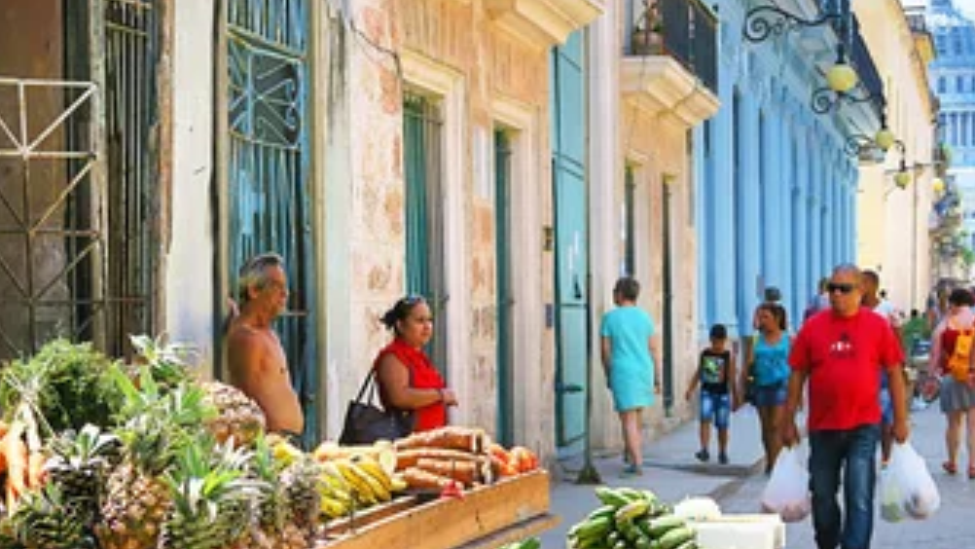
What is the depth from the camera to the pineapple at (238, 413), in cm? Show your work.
Edges: (208, 424), (265, 424)
Physical span across the line of sight ≈ 13.3 cm
Span in the image = 265 − 208 = 57 px
Focal length ≈ 2410 px
Distance from the camera = focal length × physical span / span in the image = 2410 × 13.3 / 57 = 562.3 cm
